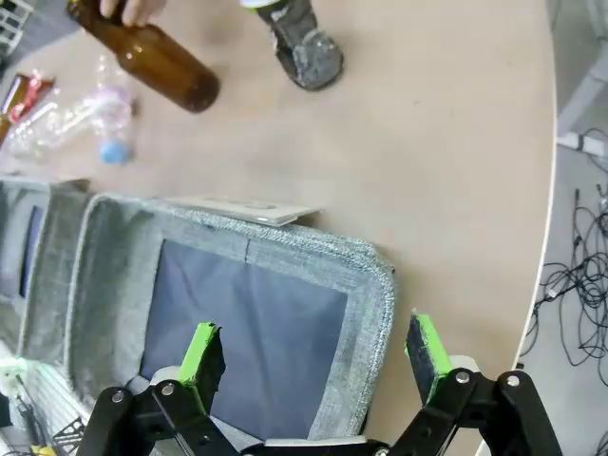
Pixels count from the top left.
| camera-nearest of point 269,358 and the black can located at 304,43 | the black can located at 304,43 |
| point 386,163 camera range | 284 mm |
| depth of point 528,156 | 241 mm |
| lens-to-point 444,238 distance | 261 mm |
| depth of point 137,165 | 389 mm |
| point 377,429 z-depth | 258 mm |
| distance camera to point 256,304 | 303 mm |
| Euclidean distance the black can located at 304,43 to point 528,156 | 209 mm |
